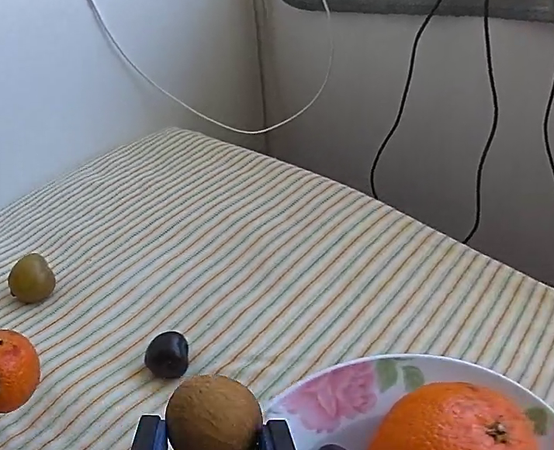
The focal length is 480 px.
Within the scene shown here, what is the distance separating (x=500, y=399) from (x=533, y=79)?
1.056ft

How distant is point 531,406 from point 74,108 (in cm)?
44.9

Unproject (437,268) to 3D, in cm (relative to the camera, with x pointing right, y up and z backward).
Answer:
(11.0, -2.6, -31.4)

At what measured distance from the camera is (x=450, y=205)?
48.6 cm

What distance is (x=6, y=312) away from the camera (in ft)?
0.941

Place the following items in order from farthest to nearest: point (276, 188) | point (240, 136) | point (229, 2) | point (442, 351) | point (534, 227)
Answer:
point (240, 136)
point (229, 2)
point (534, 227)
point (276, 188)
point (442, 351)

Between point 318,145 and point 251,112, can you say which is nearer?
point 318,145

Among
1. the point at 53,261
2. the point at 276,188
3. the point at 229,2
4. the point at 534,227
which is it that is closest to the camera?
the point at 53,261

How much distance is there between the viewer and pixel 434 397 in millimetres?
167

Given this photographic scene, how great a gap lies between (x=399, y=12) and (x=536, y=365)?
349 millimetres

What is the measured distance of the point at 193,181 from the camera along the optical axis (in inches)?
16.43

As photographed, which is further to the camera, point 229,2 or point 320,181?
point 229,2

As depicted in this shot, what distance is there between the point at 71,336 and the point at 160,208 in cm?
14.2

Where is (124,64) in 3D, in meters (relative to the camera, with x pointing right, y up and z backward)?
(-0.151, 0.172, -0.461)

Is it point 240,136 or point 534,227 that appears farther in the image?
point 240,136

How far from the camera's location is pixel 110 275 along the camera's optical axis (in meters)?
0.313

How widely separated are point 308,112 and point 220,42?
13.5cm

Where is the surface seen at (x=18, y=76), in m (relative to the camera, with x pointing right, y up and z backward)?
(-0.227, 0.146, -0.376)

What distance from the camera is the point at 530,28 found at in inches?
13.95

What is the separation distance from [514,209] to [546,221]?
1.45 inches

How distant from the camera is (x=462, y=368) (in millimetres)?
209

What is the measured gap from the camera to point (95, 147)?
0.471 metres

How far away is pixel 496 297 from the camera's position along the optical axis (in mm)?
291
